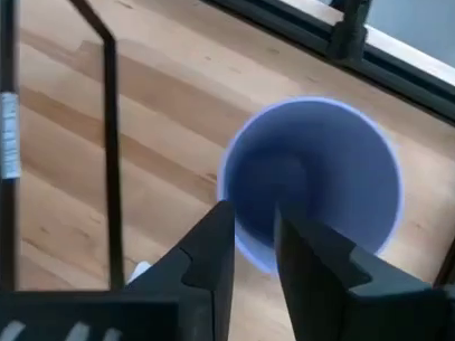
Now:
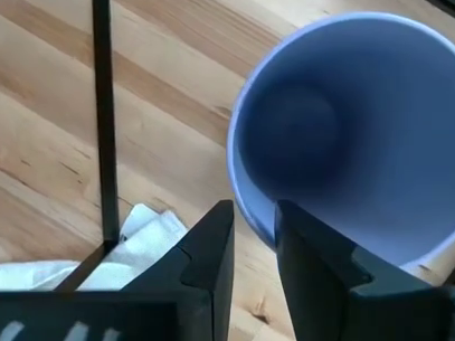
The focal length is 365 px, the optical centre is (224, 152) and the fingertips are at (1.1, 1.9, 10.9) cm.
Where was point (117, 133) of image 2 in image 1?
[124, 201]
